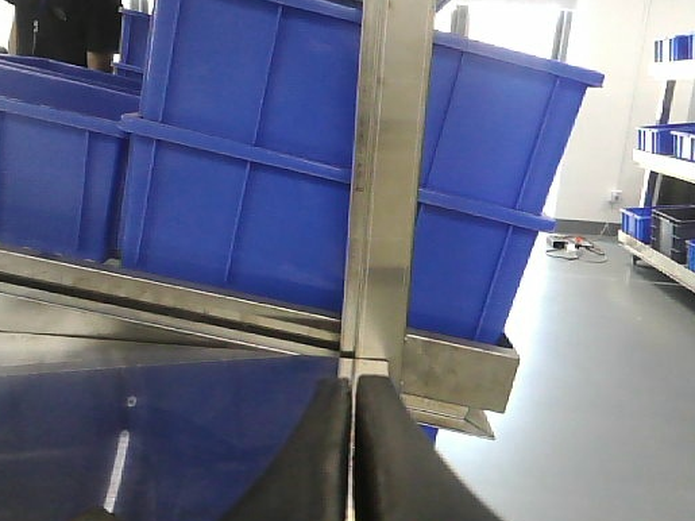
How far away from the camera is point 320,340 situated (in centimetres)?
71.6

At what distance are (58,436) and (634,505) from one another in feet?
6.50

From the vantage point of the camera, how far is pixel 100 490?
0.45 meters

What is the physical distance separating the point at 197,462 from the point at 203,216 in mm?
323

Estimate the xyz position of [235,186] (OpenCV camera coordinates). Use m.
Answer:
(-0.121, -0.080, 0.727)

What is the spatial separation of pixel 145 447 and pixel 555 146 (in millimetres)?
499

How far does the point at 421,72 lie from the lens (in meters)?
0.60

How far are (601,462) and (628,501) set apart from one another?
8.25 inches

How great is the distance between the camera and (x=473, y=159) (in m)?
0.71

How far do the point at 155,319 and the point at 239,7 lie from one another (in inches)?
12.96

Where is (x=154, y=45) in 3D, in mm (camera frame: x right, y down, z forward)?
(-192, -215, 671)

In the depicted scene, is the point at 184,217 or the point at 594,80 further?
the point at 184,217

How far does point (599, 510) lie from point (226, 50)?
1847mm

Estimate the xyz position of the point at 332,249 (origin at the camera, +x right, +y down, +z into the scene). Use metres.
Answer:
(-0.016, -0.013, 0.745)

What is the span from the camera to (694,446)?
2.41 m

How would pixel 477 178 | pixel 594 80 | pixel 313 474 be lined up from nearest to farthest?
1. pixel 313 474
2. pixel 594 80
3. pixel 477 178

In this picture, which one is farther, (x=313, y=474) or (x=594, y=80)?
(x=594, y=80)

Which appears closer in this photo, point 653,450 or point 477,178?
point 477,178

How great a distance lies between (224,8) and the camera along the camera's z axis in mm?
678

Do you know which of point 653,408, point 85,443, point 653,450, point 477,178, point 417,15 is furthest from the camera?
point 653,408

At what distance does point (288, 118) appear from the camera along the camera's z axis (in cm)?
70.9

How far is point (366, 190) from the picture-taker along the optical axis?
0.63 meters

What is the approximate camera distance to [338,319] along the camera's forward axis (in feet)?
2.35
